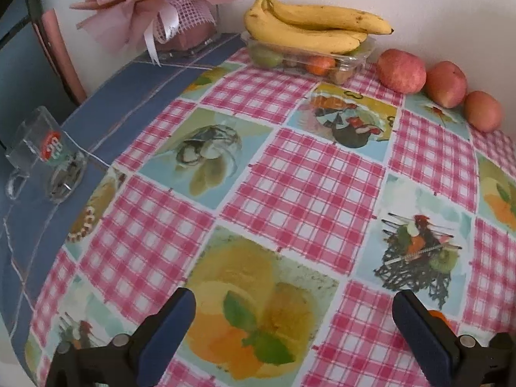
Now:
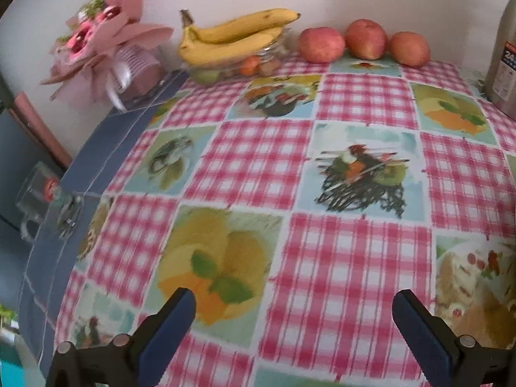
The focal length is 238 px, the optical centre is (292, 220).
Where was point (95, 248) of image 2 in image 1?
[94, 234]
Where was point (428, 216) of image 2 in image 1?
[462, 311]
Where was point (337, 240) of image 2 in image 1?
[385, 320]
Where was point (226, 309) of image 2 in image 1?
[261, 368]
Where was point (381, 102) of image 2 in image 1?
[450, 169]
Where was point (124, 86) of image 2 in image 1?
[167, 36]
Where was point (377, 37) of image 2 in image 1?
[460, 88]
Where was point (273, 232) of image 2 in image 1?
[325, 296]
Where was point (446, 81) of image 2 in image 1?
[504, 159]
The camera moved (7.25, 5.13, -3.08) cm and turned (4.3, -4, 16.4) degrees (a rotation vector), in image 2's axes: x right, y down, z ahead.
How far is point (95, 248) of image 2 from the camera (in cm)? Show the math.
Match in image 1: (94, 234)
Lens distortion: too large to triangulate
Estimated depth ~ 23.0 cm
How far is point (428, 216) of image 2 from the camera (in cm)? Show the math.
Match in image 1: (462, 311)
Lens distortion: too large to triangulate
Estimated depth ~ 18.4 cm
